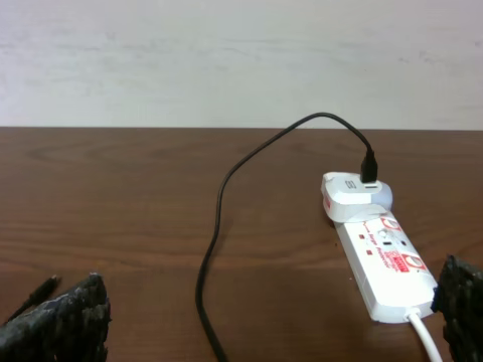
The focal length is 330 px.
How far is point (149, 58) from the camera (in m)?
0.55
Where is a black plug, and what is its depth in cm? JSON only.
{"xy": [369, 164], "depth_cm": 33.8}
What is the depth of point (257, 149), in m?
0.51
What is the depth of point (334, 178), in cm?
35.4
